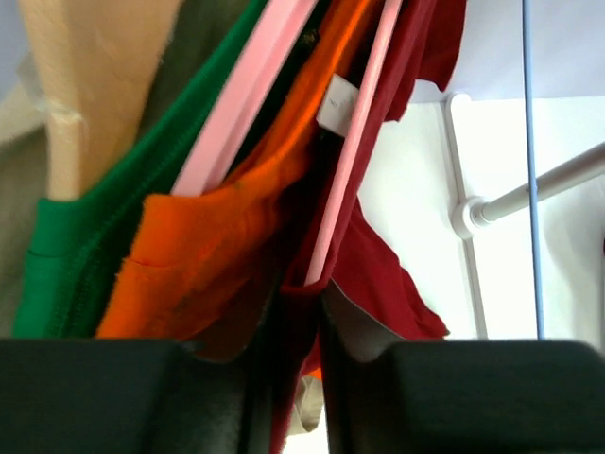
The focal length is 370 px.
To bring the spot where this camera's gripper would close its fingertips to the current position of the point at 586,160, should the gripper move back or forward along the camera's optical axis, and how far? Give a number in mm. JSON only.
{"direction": "forward", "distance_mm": 155}

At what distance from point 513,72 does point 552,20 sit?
89mm

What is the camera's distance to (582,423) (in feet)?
0.097

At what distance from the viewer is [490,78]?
19.60 inches

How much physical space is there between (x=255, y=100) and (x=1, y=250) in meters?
0.126

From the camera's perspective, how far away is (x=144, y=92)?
10.7cm

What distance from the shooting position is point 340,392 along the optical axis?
0.071 meters

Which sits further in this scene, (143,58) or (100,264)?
(100,264)

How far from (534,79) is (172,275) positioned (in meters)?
0.595

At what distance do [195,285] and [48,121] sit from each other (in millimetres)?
57

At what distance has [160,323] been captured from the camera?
0.107 metres

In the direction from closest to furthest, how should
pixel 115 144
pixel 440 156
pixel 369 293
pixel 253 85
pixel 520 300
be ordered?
pixel 253 85, pixel 115 144, pixel 369 293, pixel 520 300, pixel 440 156

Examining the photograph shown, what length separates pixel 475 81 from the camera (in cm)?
50.4

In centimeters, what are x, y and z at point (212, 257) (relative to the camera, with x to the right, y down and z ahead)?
(-2.7, 0.8, 10.9)

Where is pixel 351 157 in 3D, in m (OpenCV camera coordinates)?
(0.014, -0.022, 0.109)

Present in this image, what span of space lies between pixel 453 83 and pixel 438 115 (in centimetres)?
5.1

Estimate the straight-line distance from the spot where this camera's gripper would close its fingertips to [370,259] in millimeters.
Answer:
271

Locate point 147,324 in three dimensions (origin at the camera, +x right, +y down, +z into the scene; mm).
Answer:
(-44, 26, 103)

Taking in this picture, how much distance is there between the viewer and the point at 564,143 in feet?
1.802

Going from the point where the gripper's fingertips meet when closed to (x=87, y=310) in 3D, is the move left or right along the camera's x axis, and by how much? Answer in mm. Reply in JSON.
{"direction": "left", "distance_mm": 77}

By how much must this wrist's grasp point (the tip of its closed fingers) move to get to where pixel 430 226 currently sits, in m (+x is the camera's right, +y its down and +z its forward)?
(0.172, -0.025, 0.346)

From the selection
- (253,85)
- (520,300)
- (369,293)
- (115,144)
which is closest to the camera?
(253,85)

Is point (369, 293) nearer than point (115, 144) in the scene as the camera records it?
No

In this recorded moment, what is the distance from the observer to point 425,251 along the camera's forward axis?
19.14 inches

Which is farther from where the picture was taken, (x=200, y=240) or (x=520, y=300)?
(x=520, y=300)

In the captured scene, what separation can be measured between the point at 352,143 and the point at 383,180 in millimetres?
410

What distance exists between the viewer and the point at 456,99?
52.0cm
